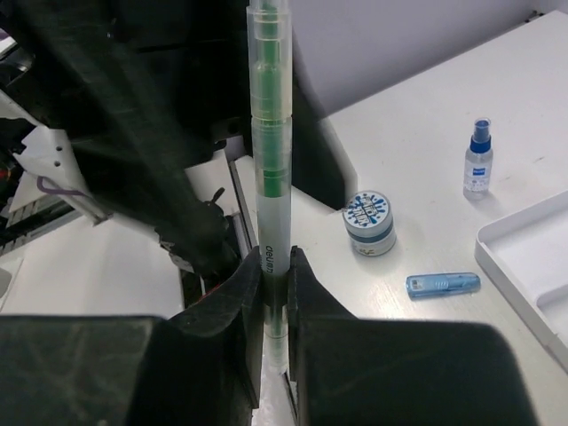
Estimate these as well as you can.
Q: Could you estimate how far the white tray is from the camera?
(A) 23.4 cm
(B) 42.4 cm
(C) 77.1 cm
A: B
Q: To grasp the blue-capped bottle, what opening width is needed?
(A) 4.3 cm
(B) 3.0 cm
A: B
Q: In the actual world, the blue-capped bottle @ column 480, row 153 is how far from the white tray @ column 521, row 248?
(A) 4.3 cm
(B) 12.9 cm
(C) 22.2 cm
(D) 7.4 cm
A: B
